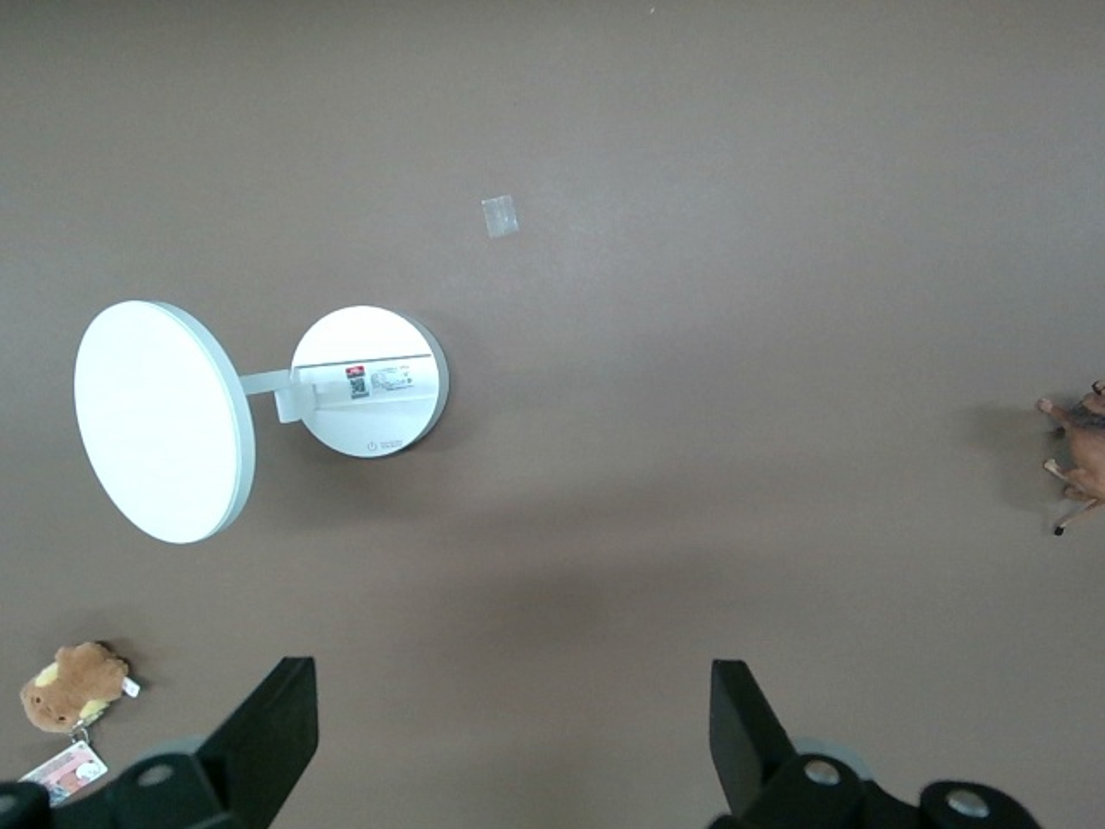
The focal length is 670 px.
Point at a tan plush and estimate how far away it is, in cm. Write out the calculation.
Location: (73, 683)
Edge pixels: (56, 658), (97, 719)
Span in the image = sqrt((97 - 56)^2 + (719 - 658)^2) = 73 px
Actual span ≈ 6.3 cm
Depth = focal length * actual span / span in the image = 670 * 6.3 / 73 = 57.8 cm
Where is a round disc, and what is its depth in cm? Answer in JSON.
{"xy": [164, 420], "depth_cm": 31.2}
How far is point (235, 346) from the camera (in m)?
0.552
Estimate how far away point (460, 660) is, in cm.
57.5
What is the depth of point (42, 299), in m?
0.554
